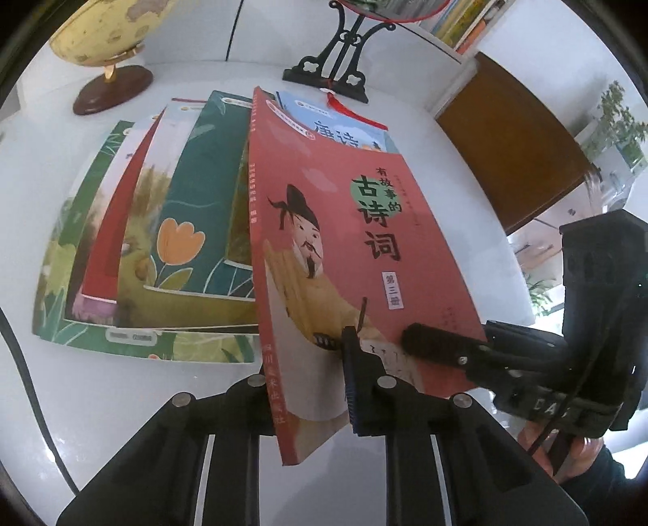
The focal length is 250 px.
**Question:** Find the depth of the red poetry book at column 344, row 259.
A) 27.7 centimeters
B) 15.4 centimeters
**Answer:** B

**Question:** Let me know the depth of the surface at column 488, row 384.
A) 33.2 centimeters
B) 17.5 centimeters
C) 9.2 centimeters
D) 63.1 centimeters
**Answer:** C

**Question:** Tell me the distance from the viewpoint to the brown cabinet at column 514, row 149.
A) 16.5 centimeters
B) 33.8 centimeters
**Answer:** B

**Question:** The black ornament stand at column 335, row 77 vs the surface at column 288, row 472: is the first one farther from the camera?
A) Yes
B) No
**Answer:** A

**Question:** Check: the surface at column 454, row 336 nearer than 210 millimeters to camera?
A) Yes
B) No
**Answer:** A

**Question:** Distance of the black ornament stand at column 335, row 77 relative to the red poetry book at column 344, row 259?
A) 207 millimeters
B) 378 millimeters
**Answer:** B

